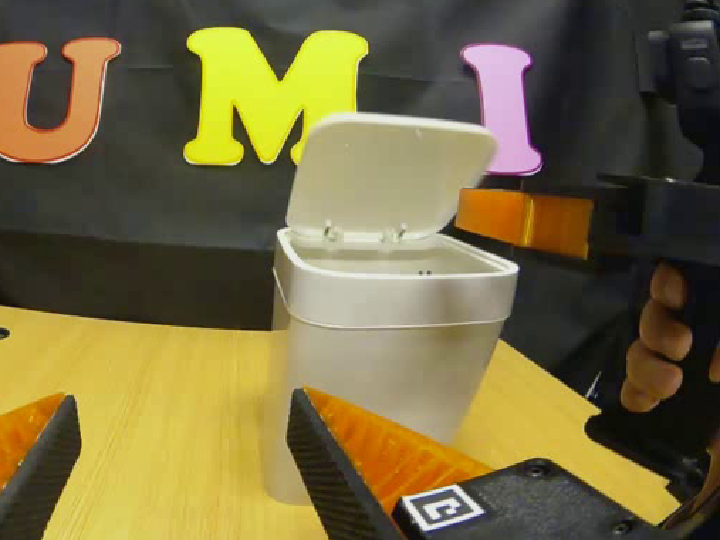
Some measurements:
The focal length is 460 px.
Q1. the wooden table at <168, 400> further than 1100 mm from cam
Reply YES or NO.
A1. NO

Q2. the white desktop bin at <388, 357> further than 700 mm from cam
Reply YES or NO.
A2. NO

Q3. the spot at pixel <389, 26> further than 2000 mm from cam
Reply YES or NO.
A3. NO

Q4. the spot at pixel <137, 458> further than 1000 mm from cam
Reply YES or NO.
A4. NO

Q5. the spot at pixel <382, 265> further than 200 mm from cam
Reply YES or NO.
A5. YES

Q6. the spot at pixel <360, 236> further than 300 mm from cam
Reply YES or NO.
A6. YES

